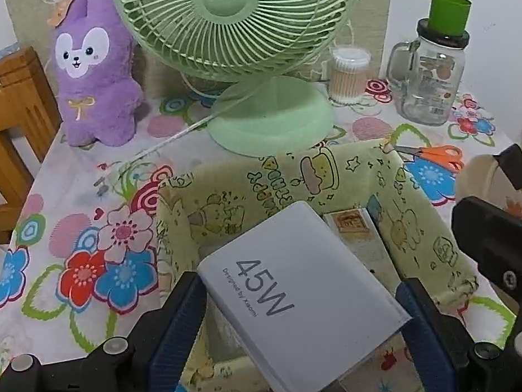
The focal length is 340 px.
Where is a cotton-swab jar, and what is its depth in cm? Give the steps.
Position in the image: (351, 75)
Opposite edges: (327, 72), (368, 77)
Span in the image = √((368 − 327)² + (77 − 72)²) = 41 px
Physical span ≈ 6.0 cm
Distance = focal length × physical span ÷ span in the image = 340 × 6.0 ÷ 41 = 49.8 cm
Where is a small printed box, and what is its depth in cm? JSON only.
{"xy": [359, 234], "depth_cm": 30.7}
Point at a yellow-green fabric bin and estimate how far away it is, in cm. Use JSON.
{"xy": [429, 240], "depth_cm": 23.9}
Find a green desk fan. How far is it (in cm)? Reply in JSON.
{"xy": [239, 5], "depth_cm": 23.9}
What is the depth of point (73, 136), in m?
0.412
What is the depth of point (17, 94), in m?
0.394
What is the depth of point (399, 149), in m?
0.430
